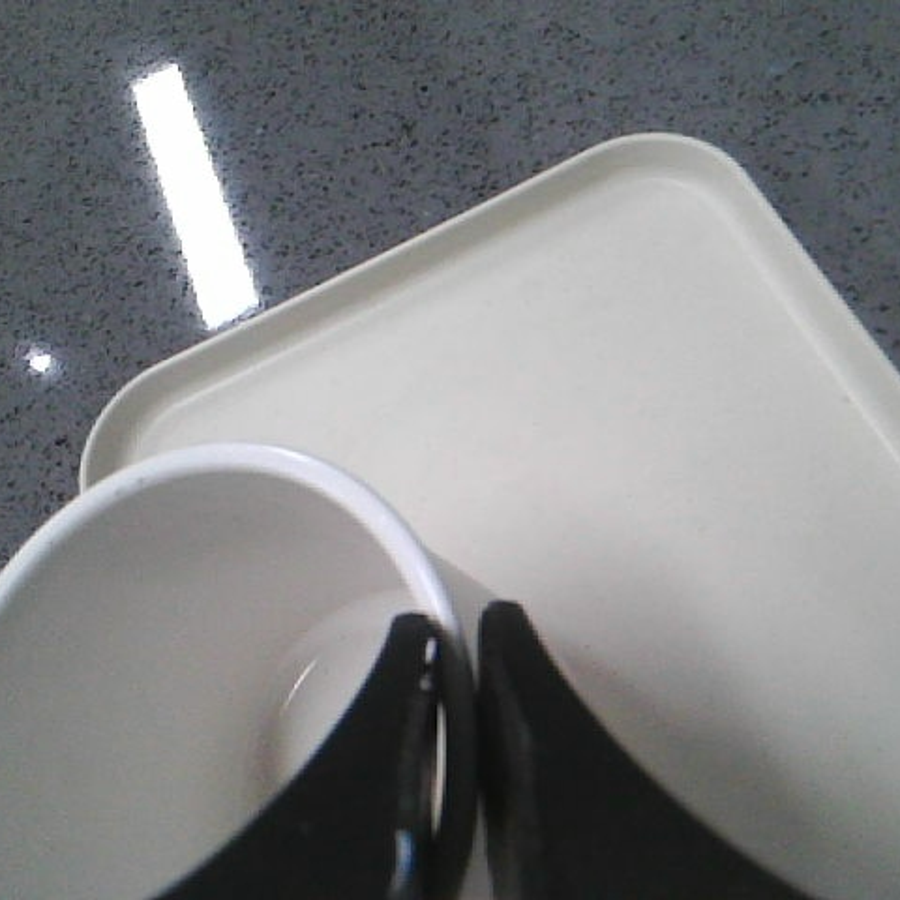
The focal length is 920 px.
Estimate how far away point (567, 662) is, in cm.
23.8
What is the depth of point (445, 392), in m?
0.280
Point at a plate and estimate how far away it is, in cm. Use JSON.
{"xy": [702, 471], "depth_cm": 25.0}
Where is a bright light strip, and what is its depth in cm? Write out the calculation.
Position in the image: (197, 188)
Edges: (166, 204), (219, 187)
Apparent size = √((219 - 166)² + (204 - 187)²) = 56 px
True size ≈ 2.1 cm
Depth = focal length × true size / apparent size = 920 × 2.1 / 56 = 34.5 cm
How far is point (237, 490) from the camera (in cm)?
14.2
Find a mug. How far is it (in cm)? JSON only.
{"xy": [141, 657], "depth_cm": 16.5}
